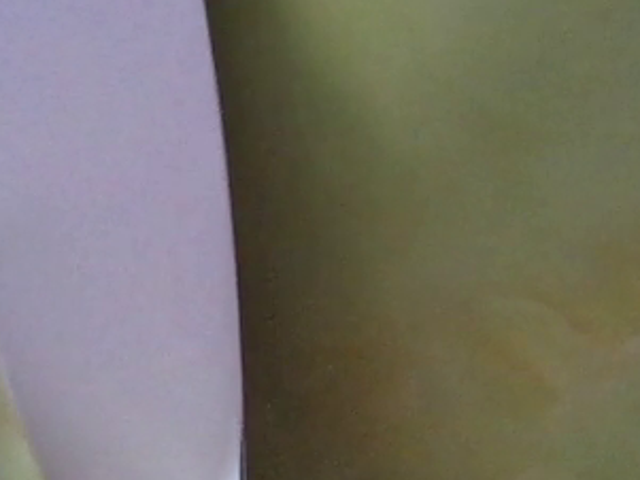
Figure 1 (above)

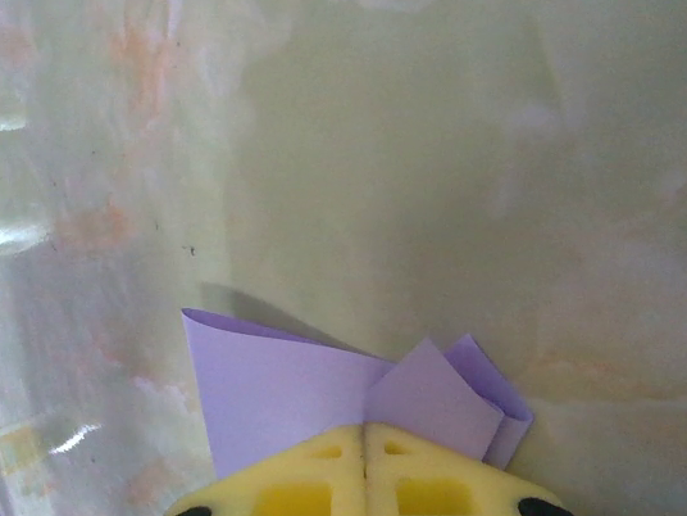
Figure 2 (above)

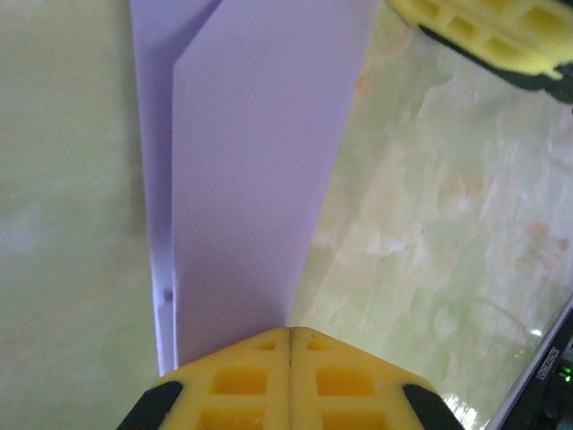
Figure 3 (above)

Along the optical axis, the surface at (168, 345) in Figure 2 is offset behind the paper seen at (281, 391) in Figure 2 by 3.8 centimetres.
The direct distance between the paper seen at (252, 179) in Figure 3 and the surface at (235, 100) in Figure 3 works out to 1.7 centimetres.
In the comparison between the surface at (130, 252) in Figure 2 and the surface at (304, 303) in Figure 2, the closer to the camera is the surface at (304, 303) in Figure 2.
